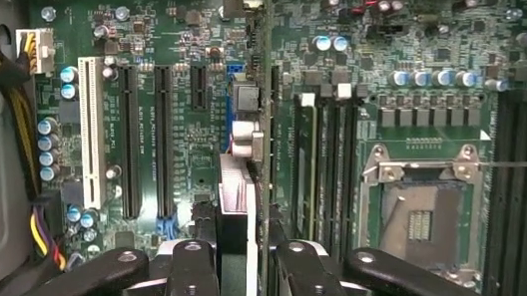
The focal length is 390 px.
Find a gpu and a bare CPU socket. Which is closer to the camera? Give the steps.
Gpu: at (238, 202), depth ≈ 12.3 cm
Bare CPU socket: at (418, 212), depth ≈ 24.1 cm
Comparison: 12.3 < 24.1
Closer: gpu
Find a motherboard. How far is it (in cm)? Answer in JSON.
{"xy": [195, 28], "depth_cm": 22.6}
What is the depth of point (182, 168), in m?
0.234
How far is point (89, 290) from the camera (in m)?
0.089
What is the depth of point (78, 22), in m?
0.223
